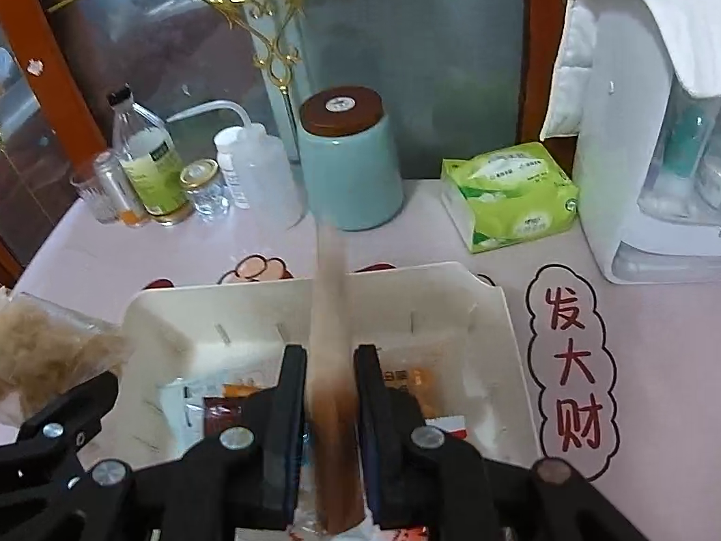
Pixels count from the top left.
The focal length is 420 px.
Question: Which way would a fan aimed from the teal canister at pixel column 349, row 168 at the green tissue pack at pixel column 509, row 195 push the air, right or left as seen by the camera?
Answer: right

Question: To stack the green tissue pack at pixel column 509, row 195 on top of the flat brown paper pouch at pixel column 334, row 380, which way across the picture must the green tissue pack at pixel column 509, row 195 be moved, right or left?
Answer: left

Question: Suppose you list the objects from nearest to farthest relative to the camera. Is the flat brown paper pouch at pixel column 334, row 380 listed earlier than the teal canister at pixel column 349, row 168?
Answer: yes

